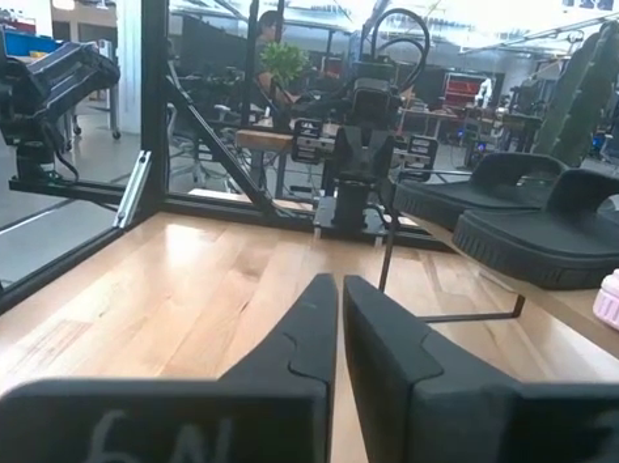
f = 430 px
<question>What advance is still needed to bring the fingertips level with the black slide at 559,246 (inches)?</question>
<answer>5.7 in</answer>
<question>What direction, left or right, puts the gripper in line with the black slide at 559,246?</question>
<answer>right</answer>
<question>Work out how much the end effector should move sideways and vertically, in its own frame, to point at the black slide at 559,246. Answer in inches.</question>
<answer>right 5.9 in, then down 1.7 in</answer>
